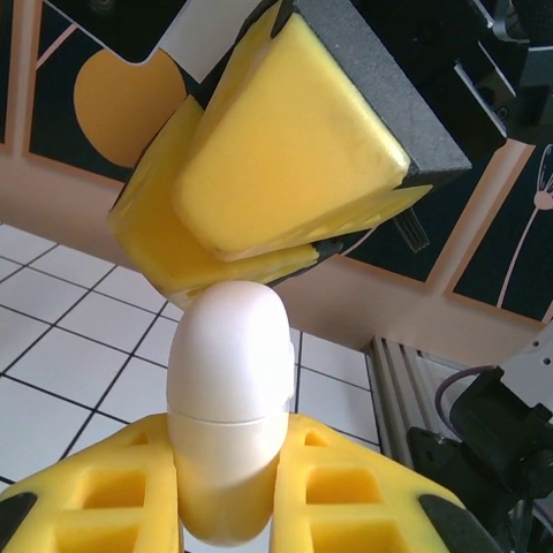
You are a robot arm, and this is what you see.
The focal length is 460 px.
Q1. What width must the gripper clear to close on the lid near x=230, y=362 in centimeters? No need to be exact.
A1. It's about 2 centimetres across.

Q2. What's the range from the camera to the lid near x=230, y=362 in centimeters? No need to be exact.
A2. 7 centimetres or so.

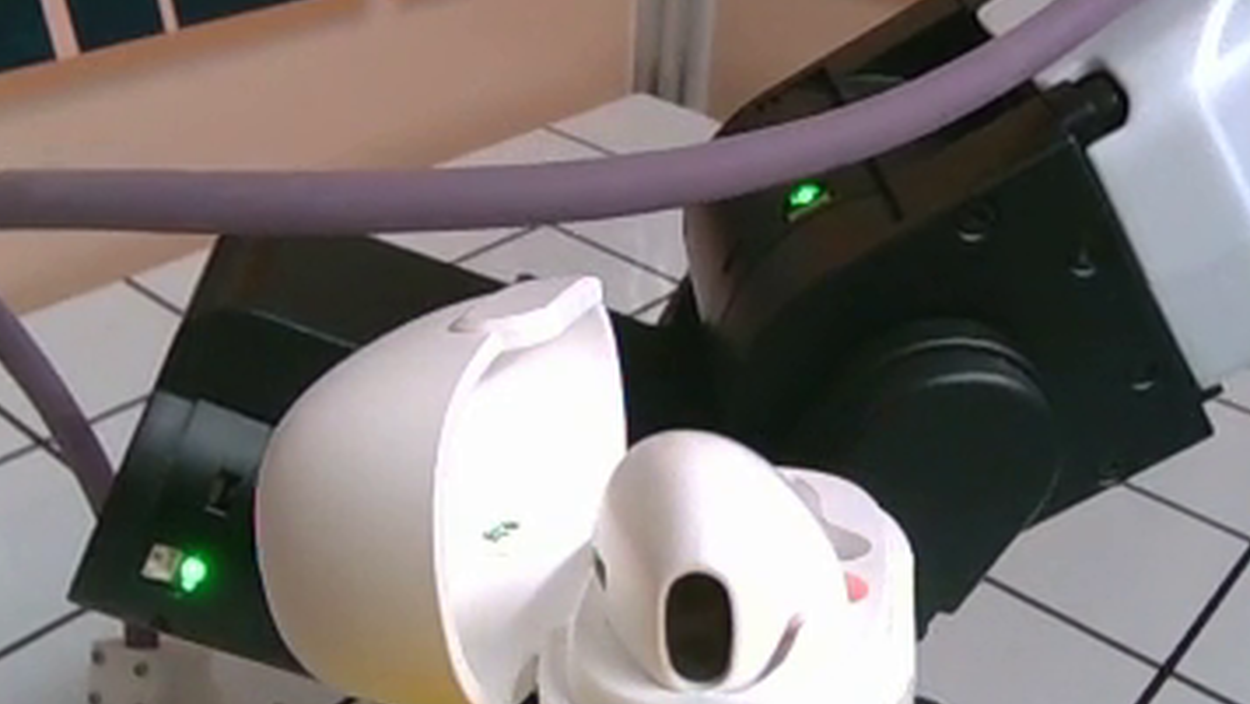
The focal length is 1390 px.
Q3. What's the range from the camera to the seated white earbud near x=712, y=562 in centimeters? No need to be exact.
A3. 7 centimetres or so.

